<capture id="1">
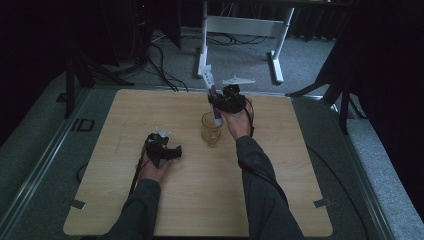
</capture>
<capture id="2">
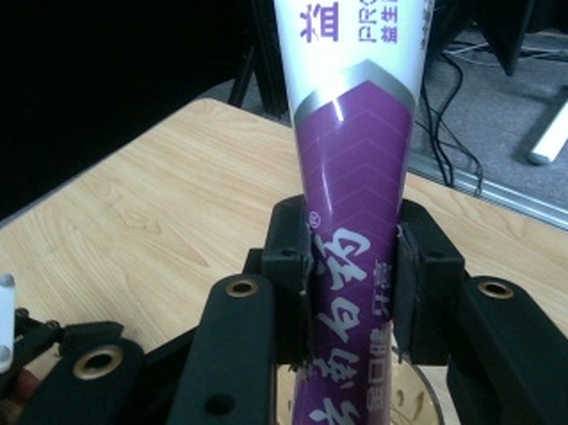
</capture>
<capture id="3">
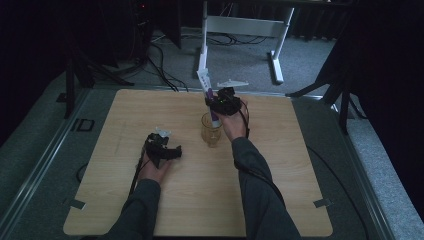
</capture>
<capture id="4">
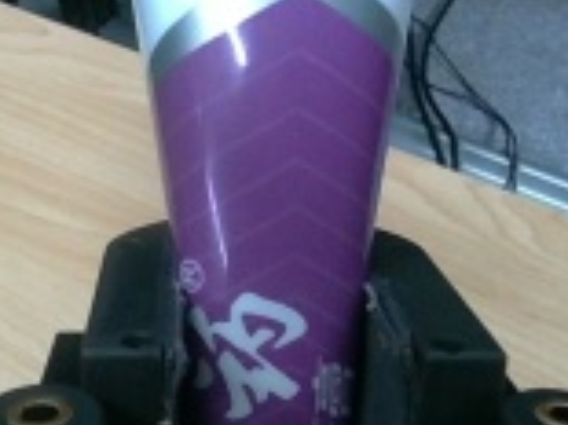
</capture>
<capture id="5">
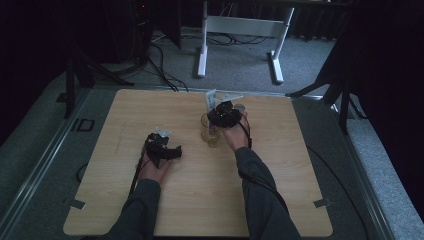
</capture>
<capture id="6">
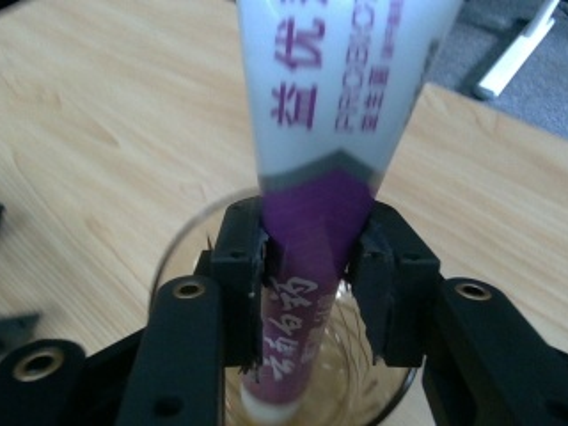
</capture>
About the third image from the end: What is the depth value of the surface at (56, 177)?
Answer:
roughly 37.5 cm
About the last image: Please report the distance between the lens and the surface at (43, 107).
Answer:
roughly 30.0 cm
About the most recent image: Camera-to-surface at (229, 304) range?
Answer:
roughly 7.5 cm
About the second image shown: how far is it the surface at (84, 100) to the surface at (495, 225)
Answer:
roughly 100.2 cm
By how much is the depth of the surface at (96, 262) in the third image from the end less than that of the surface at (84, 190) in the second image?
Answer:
12.0 cm
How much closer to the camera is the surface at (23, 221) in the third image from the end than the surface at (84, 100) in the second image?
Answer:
64.2 cm
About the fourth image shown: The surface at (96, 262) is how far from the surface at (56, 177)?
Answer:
roughly 6.0 cm
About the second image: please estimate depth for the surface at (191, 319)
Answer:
roughly 32.1 cm
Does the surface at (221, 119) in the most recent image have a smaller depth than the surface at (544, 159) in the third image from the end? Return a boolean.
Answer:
true
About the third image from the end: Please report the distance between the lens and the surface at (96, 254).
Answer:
roughly 34.2 cm
